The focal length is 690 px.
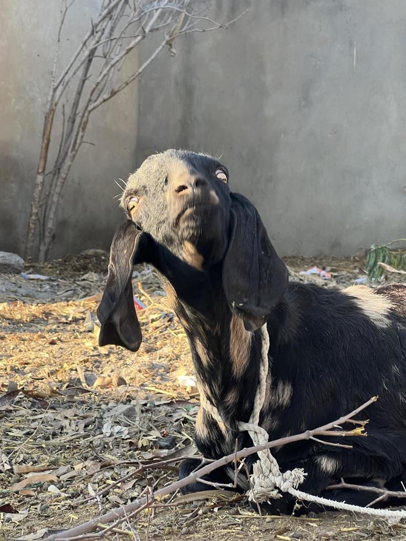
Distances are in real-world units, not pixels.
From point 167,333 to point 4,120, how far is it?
14.7 feet

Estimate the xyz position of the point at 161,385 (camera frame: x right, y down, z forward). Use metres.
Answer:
(-0.25, 0.69, 4.14)

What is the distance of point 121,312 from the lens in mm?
2438

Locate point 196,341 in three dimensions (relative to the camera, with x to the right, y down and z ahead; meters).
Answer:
(-0.02, 0.27, 2.57)

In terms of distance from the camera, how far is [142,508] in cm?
210

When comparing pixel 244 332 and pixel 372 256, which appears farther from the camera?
pixel 372 256

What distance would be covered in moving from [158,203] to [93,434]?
1583mm

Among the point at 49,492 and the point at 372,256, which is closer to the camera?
the point at 49,492

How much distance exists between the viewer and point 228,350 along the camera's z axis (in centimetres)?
254

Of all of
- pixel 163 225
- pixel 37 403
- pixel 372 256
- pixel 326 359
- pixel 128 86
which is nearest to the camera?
pixel 163 225

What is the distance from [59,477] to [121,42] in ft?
23.3

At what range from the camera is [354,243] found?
970 cm

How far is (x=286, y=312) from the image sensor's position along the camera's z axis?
272 cm

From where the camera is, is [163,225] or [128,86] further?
[128,86]

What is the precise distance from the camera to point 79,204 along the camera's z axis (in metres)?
9.24

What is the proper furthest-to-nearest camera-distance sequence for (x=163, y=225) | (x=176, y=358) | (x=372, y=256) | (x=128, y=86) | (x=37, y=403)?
(x=128, y=86), (x=372, y=256), (x=176, y=358), (x=37, y=403), (x=163, y=225)

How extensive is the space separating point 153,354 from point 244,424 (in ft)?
7.65

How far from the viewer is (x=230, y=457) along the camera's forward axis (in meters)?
2.35

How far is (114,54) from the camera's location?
9.77m

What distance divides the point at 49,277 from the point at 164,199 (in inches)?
218

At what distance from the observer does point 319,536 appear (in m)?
2.32

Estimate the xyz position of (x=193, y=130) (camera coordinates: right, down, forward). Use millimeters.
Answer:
(-141, -1989, 9852)

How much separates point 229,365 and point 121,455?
3.05ft
